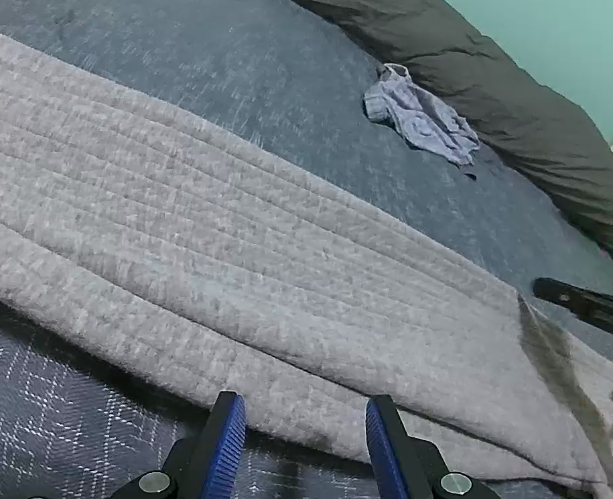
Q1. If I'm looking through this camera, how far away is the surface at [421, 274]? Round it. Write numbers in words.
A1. twenty-eight centimetres

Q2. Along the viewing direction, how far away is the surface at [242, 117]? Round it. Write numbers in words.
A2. thirty-one centimetres

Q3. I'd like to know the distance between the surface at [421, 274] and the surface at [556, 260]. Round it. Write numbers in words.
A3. fifty-four centimetres

